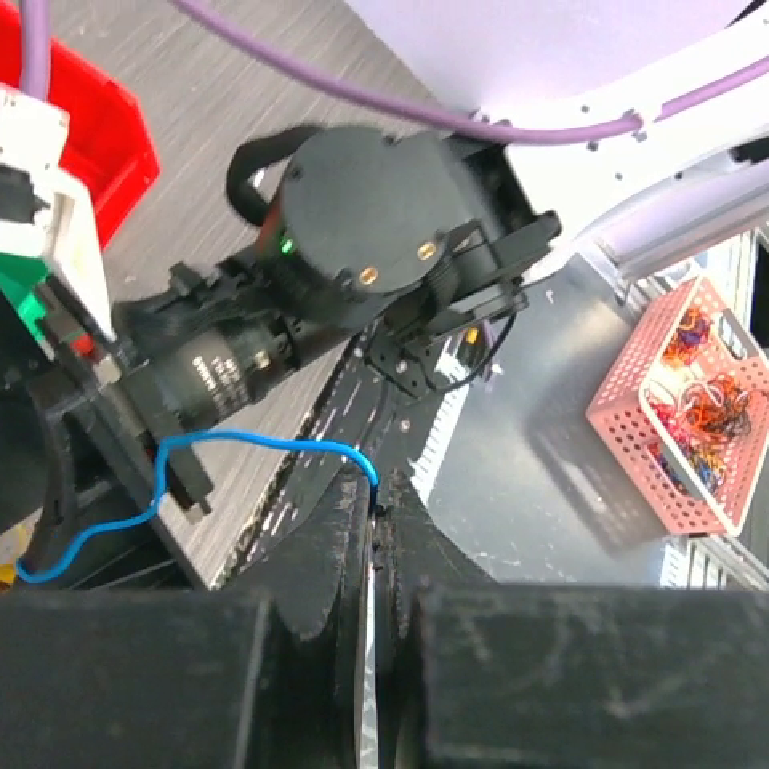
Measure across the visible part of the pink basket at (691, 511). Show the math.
Actual size ≈ 23.5 cm
Edge pixels: (635, 330), (752, 493)
Size in the image = sqrt((752 - 635)^2 + (493 - 330)^2) = 201 px
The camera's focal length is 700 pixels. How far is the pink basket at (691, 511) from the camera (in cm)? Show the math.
Distance from the camera = focal length * actual size / size in the image = 700 * 23.5 / 201 = 81.8 cm
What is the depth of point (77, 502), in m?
0.211
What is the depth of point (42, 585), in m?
0.228
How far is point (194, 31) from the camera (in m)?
0.629
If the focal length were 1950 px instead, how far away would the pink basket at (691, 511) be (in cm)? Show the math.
Distance from the camera = focal length * actual size / size in the image = 1950 * 23.5 / 201 = 228.0 cm
